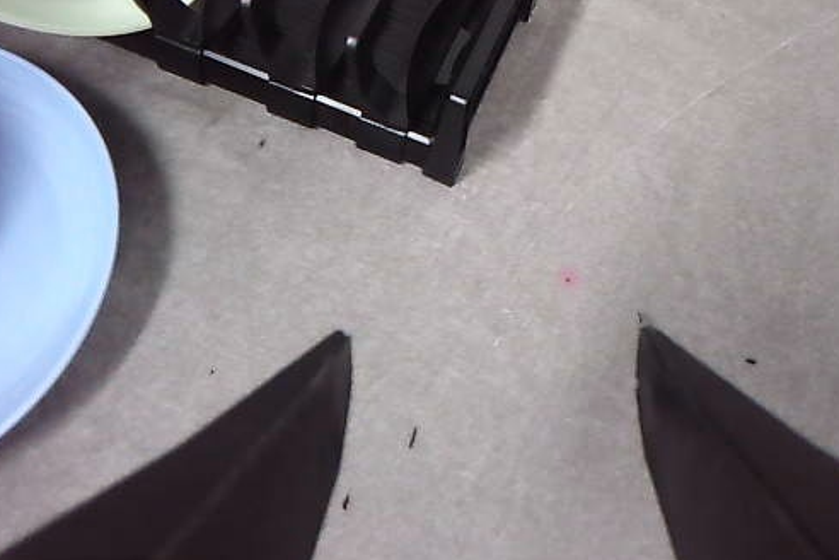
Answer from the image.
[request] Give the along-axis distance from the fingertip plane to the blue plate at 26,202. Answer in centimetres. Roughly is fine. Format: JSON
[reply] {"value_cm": 21}
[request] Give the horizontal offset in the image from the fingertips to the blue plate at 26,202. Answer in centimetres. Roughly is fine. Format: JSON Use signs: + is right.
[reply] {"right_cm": -20}
